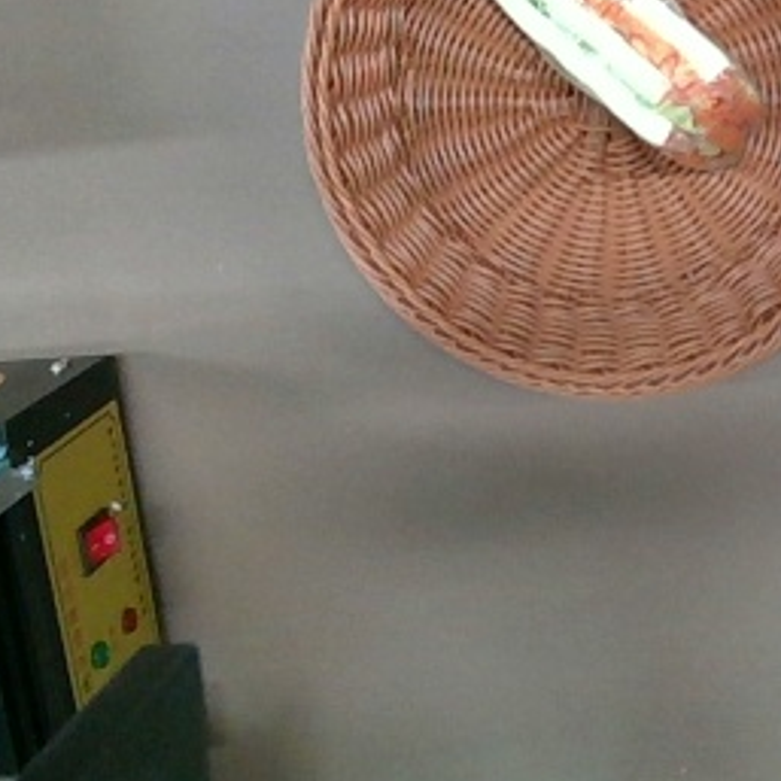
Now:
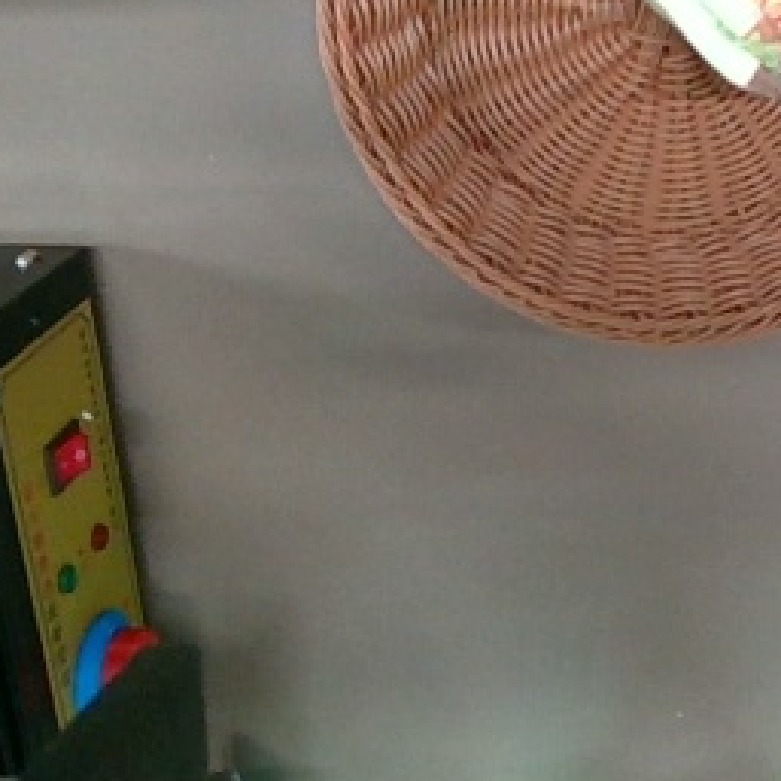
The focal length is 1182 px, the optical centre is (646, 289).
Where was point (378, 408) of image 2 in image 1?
[379, 486]
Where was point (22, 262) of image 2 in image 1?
[56, 368]
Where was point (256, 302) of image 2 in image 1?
[265, 394]
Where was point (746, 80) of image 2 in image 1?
[662, 139]
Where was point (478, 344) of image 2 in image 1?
[466, 418]
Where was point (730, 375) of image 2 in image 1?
[698, 429]
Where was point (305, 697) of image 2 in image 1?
[327, 777]
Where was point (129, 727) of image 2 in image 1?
on the gripper
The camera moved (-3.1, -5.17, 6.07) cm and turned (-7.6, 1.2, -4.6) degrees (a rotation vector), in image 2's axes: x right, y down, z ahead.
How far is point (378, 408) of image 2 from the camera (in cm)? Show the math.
Match in image 1: (379, 486)
Lens distortion: small
With the camera's turn undone = (379, 486) rotated by (7.6, -1.2, 4.6) degrees = (348, 305)
Disparity in y = 305 - 408 = -103 px
Pixels from centre = 305 - 289 = 16 px
Depth = (focal length * move down - pixels from centre * move ahead) / disparity = (1182 * (-5.17) - 16 * 6.07) / (-103) = (-6110.94 - 97.12) / (-103) = -6208.06 / (-103) = 60.3 cm
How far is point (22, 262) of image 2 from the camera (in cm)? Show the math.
Match in image 1: (56, 368)
Lens distortion: small
With the camera's turn undone = (56, 368) rotated by (7.6, -1.2, 4.6) degrees = (25, 162)
Disparity in y = 162 - 262 = -100 px
Pixels from centre = 162 - 289 = -127 px
Depth = (focal length * move down - pixels from centre * move ahead) / disparity = (1182 * (-5.17) - (-127) * 6.07) / (-100) = (-6110.94 - (-770.89)) / (-100) = -5340.05 / (-100) = 53.4 cm
